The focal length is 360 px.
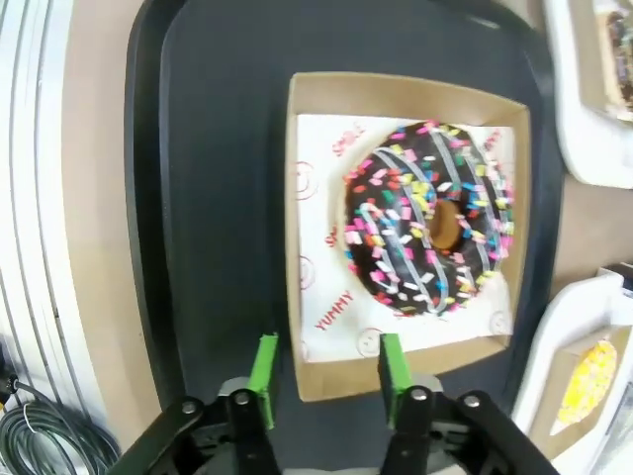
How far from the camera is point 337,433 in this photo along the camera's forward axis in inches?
8.45

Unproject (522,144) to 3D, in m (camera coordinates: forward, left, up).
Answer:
(0.172, -0.116, 0.056)

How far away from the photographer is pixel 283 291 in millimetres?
184

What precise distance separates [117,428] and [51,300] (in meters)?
0.178

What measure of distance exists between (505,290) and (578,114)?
157 millimetres

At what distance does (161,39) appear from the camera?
0.139m

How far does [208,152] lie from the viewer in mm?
160

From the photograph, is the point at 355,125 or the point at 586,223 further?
the point at 586,223

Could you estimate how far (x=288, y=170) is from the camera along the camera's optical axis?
15.7 centimetres

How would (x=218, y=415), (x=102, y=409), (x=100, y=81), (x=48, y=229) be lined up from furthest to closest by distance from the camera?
1. (x=102, y=409)
2. (x=48, y=229)
3. (x=100, y=81)
4. (x=218, y=415)

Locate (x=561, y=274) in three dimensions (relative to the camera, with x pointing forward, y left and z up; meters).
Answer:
(0.249, -0.204, -0.025)

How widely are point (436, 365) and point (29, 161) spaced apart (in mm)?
362

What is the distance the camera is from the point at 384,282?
15.5 cm

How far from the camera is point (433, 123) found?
0.149 metres

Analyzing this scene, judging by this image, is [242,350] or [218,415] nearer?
[218,415]

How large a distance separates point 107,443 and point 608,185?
0.545 metres

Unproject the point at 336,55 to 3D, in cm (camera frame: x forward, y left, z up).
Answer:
(16.5, -1.0, 9.7)

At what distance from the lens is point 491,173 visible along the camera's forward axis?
155 millimetres

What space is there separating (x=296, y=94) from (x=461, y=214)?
93 mm

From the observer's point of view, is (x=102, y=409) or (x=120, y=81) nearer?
(x=120, y=81)

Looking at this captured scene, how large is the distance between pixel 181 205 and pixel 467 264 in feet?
0.456

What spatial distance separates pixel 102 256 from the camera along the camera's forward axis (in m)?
0.155

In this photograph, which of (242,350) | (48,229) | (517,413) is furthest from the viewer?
(48,229)
